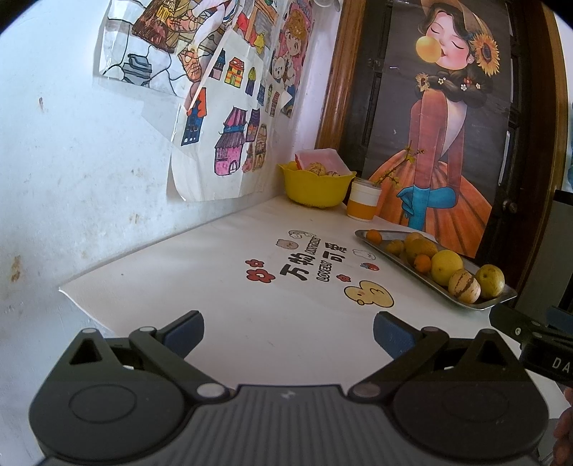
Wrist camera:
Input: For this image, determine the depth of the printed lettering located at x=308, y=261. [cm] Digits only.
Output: 35.0
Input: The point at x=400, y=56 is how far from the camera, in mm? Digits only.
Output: 797
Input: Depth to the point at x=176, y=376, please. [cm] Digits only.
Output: 6.2
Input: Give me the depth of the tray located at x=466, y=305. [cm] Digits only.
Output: 27.2
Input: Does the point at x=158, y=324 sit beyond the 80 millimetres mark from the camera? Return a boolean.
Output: True
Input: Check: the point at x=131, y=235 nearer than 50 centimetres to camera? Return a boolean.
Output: True
